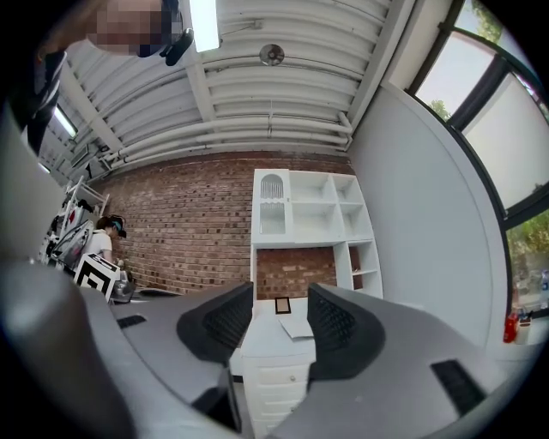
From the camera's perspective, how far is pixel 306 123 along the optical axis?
120.8 centimetres

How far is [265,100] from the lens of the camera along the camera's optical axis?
1.270 metres

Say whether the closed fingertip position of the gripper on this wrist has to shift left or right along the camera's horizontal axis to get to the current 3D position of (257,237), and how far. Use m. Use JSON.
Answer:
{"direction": "left", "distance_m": 0.122}

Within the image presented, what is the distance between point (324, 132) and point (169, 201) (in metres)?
2.107

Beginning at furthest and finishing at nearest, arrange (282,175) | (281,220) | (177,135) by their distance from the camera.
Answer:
(177,135) > (282,175) > (281,220)

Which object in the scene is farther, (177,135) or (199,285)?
(177,135)

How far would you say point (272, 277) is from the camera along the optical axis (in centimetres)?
106.9

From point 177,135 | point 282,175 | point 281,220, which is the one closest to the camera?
point 281,220

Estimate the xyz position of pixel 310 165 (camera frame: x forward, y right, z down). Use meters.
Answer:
(1.571, 0.430, -0.712)

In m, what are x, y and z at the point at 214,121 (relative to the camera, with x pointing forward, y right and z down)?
(1.129, -0.687, -1.080)

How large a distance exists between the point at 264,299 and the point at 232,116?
212.5 centimetres

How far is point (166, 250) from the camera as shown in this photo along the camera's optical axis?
3.521ft

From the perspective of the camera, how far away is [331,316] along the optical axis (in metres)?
0.071

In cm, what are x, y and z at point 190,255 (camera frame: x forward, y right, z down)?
(108.5, -82.5, 33.8)

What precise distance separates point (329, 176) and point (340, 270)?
0.850m

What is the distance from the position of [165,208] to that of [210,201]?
23.59 inches

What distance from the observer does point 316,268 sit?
111.3 cm

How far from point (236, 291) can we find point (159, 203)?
1.830 meters

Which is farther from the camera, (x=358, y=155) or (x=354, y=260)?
(x=358, y=155)

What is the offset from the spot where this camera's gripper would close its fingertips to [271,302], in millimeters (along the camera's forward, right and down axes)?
(814, -35, 599)

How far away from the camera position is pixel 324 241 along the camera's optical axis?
90.2 centimetres

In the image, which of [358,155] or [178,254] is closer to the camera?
[178,254]

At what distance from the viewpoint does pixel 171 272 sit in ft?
3.297

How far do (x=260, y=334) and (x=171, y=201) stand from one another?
5.235 ft

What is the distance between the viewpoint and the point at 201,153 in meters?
1.541

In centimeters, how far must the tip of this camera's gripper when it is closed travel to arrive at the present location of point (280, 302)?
98.4

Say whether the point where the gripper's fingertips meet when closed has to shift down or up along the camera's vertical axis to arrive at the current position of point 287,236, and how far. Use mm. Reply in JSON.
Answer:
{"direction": "down", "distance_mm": 59}
